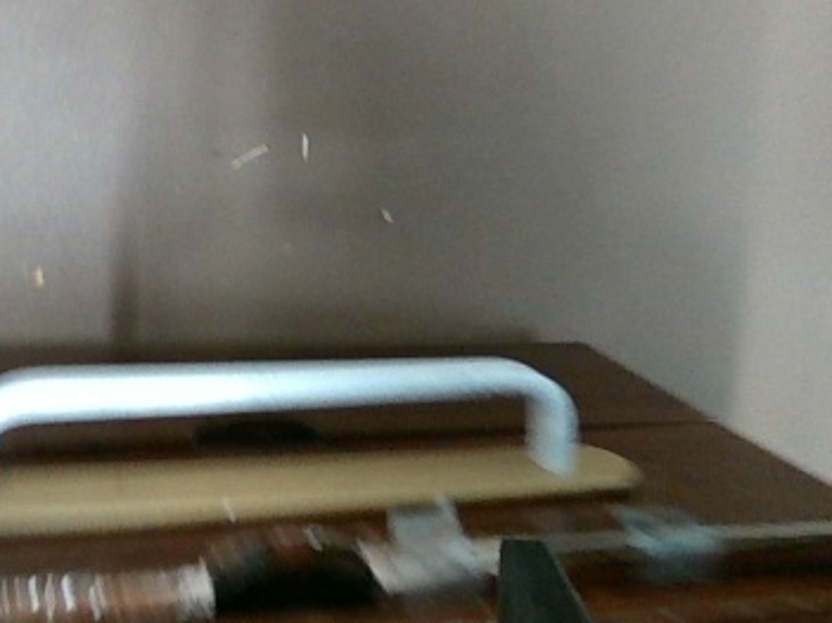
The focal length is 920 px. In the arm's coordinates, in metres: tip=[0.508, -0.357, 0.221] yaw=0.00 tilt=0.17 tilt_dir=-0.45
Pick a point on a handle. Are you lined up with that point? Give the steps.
Handle: at (58, 394)
Where the gripper would land: (203, 396)
Offset right in the picture ≈ -0.037 m
Offset up in the picture ≈ 0.004 m
Picture right, in the arm's axes = (cos(yaw), sin(yaw)) = (cos(0.00), sin(0.00)) = (1.000, 0.000)
Picture up, in the arm's axes = (-sin(yaw), cos(yaw)) = (0.000, 1.000)
Move = offset right × picture right + offset up × picture up = -0.037 × (1.000, 0.000) + 0.004 × (0.000, 1.000) = (-0.037, 0.004) m
Goal = tip + move = (0.508, -0.357) + (-0.037, 0.004) = (0.471, -0.353) m
Distance to move = √((-0.037)² + 0.004²) = 0.037 m
Lined up (within 0.02 m)? 0.037 ≥ 0.02, so no
